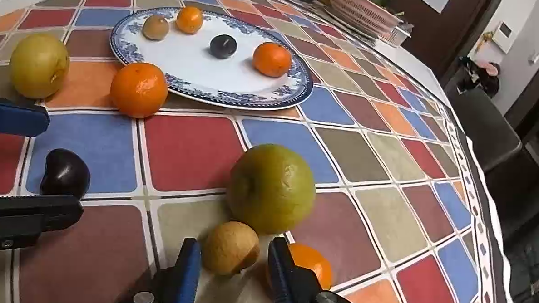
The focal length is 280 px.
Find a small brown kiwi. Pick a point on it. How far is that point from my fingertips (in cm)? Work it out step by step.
Where the fingertips would meet: at (236, 248), depth ~ 12.9 cm
Small brown kiwi: at (230, 247), depth ~ 12.5 cm
Ahead = object depth - fingertip depth = 12.5 - 12.9 = -0.4 cm
Right of the fingertips ~ -0.3 cm
Down from the fingertips ~ -0.1 cm
Total distance = sqrt(ahead**2 + right**2 + down**2) = sqrt((-0.4)**2 + (-0.3)**2 + (-0.1)**2) = 0.5 cm
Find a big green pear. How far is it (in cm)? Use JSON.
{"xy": [271, 188], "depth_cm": 13.3}
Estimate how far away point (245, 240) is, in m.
0.127
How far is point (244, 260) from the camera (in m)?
0.126
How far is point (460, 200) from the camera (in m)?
0.283
